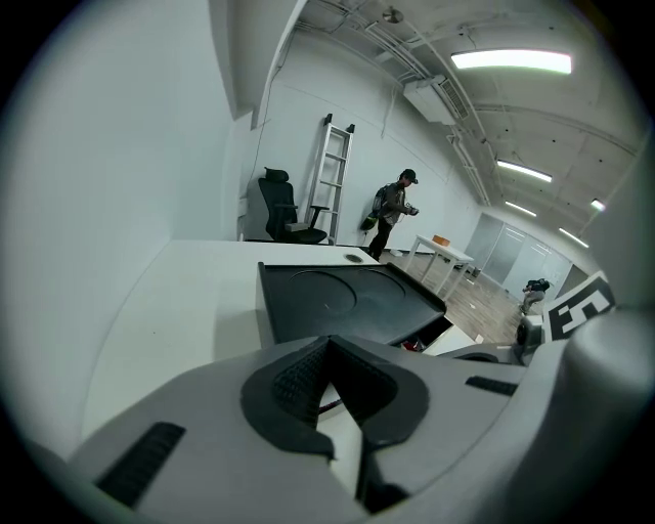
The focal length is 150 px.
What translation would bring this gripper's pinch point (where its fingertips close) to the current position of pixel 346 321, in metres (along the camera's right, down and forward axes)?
(0.010, 0.006, 0.033)

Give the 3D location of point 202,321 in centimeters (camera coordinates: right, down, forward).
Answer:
(-16.5, 8.0, 16.1)

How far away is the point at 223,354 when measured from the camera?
13.8 cm

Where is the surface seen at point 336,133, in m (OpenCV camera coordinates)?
(0.107, -1.739, 1.754)

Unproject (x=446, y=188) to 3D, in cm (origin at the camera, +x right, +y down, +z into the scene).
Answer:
(317.5, -193.2, 332.1)

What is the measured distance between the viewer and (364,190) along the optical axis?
2.395 meters

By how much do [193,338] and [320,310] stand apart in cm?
15.9

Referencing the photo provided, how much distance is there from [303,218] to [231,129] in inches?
57.74

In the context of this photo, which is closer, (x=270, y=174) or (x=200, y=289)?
(x=200, y=289)

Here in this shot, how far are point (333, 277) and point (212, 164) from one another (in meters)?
0.858

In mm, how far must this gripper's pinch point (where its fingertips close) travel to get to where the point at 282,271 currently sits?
109

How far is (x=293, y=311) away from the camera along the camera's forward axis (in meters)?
0.136

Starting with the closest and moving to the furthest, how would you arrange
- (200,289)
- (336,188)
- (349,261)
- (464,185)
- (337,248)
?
(200,289) → (349,261) → (337,248) → (336,188) → (464,185)

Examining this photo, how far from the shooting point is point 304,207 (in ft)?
6.931

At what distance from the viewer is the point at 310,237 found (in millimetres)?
1597

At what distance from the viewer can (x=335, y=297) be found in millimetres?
174

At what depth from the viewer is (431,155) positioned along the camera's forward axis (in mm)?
2611

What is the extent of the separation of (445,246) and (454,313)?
1035 mm

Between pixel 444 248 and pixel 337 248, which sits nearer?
pixel 337 248

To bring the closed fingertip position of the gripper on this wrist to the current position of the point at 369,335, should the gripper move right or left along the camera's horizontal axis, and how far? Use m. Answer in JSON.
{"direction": "right", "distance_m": 0.032}

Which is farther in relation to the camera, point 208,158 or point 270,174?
point 270,174

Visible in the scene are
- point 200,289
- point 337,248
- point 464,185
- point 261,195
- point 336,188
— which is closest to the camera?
point 200,289

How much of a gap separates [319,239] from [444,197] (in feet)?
13.056

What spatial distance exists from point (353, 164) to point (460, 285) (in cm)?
333.2

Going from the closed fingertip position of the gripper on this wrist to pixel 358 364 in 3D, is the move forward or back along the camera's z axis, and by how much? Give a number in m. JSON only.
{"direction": "back", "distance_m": 0.039}

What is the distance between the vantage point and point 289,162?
5.680ft

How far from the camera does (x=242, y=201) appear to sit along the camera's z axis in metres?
1.486
